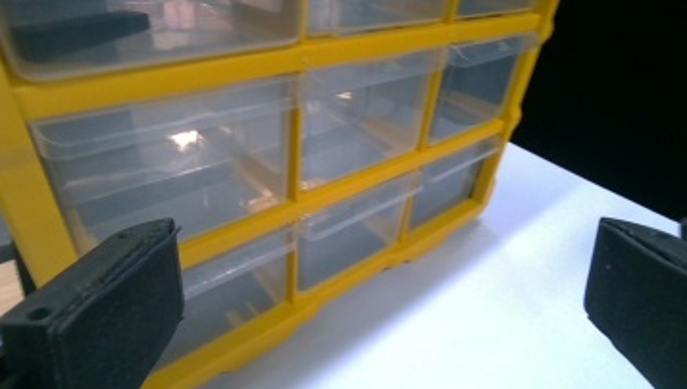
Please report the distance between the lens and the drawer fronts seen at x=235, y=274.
23.9 cm
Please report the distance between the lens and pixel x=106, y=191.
17.5 cm
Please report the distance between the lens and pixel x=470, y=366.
31.3 cm
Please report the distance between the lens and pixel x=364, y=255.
35.6 cm
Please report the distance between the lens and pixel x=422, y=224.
40.7 cm
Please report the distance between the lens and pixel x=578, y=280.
40.4 cm
